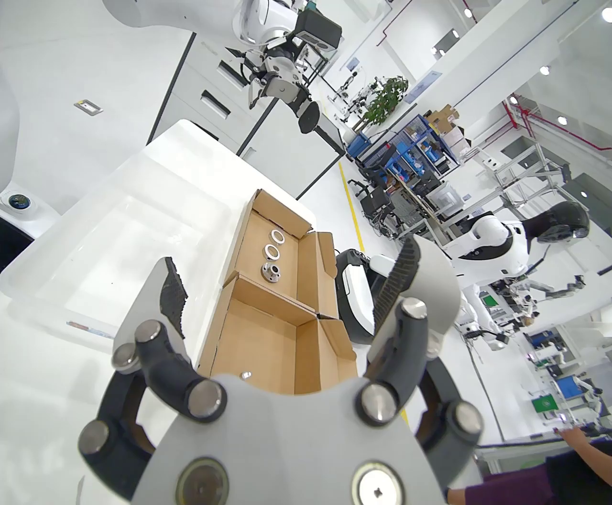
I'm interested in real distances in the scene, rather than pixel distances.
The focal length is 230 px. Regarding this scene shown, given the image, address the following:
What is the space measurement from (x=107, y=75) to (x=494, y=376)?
6.254 meters

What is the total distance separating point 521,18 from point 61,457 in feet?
21.319

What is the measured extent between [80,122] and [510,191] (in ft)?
20.498

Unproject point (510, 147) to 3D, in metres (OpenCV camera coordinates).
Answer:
(5.677, -2.502, 5.690)

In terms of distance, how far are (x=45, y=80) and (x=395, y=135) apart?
498.7 centimetres

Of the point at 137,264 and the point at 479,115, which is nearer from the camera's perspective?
the point at 137,264

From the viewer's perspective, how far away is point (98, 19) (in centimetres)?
213.0

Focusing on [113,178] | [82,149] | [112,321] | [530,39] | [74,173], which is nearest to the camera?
[112,321]

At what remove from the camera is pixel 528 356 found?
4286mm

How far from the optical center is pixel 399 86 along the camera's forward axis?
4415 mm

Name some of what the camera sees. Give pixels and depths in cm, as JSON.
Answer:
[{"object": "hub", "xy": [271, 271], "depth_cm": 58.4}]

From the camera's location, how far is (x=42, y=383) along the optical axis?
0.788ft

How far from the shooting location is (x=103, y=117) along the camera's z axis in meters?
1.450

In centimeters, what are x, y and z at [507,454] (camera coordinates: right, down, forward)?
(197.0, 195.9, 186.5)

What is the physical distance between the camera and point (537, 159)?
3.925 metres

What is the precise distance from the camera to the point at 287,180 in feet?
3.828

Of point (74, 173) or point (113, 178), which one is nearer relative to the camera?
point (113, 178)

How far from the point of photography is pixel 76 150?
119.3cm
